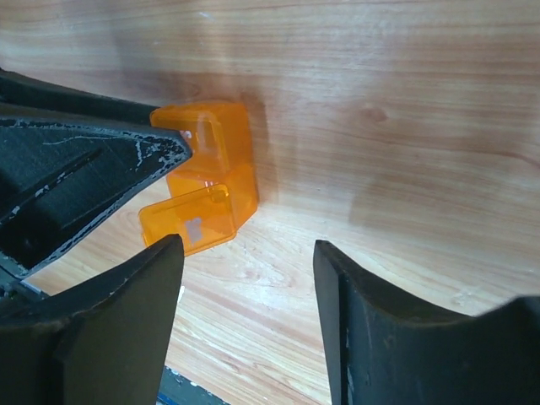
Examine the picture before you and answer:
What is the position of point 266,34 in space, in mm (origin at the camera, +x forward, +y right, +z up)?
(140, -2, 65)

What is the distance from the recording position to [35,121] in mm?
122

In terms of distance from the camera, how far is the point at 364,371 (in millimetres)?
72

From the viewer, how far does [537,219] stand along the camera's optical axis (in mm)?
121

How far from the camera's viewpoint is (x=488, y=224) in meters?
0.130

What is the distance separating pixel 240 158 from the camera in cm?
16.1

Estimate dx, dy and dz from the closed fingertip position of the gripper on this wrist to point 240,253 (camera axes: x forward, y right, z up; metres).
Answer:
(0.060, -0.008, -0.012)

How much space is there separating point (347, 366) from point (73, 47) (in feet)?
0.709

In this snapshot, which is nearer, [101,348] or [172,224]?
[101,348]

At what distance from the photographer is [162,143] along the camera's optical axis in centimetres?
14.7

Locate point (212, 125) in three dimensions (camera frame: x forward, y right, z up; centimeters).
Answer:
(14.6, -2.4, 3.1)

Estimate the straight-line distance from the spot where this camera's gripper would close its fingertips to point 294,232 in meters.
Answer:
0.037

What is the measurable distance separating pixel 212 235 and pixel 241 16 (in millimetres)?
91

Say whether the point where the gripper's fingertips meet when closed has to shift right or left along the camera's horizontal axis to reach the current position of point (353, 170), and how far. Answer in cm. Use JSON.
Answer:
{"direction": "right", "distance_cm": 4.3}

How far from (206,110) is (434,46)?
86 mm

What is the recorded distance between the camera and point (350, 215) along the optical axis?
15.8 centimetres

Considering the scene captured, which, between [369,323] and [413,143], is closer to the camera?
[369,323]

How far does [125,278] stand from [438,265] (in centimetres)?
11.9

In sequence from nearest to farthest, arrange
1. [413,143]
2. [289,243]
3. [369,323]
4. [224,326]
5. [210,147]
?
[369,323]
[413,143]
[210,147]
[289,243]
[224,326]

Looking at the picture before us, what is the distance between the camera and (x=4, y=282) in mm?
134

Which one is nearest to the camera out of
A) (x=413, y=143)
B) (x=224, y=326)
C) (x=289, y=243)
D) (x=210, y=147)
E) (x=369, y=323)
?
(x=369, y=323)

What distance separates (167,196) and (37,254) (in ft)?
0.293

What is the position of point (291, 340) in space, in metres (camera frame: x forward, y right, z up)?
(0.221, 0.013, -0.084)

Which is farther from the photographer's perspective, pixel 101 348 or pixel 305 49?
pixel 305 49

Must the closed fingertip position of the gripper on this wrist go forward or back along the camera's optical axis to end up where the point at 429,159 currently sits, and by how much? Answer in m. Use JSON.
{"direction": "back", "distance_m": 0.019}

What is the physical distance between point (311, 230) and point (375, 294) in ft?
0.288

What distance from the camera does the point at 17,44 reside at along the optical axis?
22.9cm
